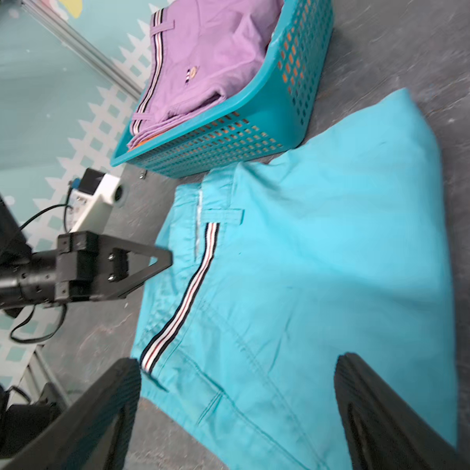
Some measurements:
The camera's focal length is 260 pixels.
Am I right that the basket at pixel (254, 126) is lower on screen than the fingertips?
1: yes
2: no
2
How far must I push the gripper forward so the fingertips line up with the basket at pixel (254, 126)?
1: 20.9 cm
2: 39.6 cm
1
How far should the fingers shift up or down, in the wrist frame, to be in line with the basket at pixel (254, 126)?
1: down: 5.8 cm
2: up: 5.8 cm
2
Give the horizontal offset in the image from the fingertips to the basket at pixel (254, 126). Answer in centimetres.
right: 1.4 cm
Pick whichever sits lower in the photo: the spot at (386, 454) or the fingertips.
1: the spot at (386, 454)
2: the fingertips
1
